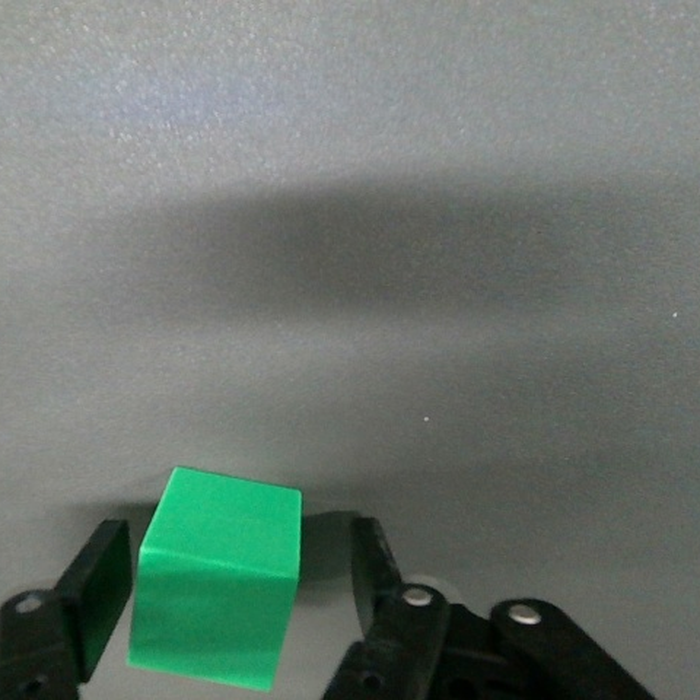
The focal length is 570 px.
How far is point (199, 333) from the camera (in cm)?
13.6
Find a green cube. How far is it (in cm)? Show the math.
Position in the image: (216, 597)
Opposite edges: (138, 562), (297, 594)
Size in the image = √((297 - 138)² + (594 - 562)²) = 162 px
Real size ≈ 3.4 cm
Depth = focal length × real size / size in the image = 570 × 3.4 / 162 = 12.0 cm
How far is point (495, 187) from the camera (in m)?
0.122
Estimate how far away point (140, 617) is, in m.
0.123
